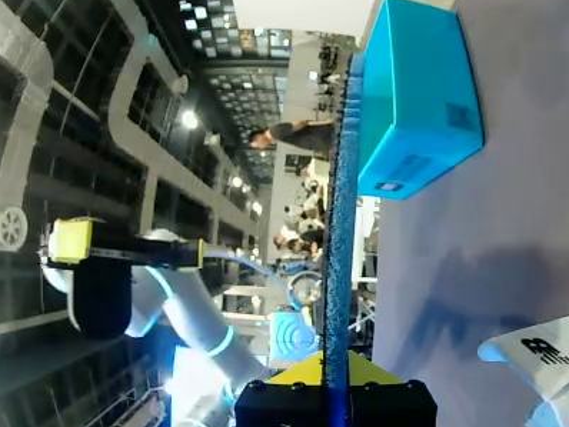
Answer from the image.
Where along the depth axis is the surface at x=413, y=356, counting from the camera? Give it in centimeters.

53.9 centimeters

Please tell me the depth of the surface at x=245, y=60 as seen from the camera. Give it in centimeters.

735.8 centimeters

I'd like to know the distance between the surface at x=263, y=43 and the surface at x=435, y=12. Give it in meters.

7.522 meters

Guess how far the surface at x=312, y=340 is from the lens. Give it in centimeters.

299.4 centimeters

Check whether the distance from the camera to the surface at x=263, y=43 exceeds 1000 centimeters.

no

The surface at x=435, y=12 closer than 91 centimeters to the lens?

yes

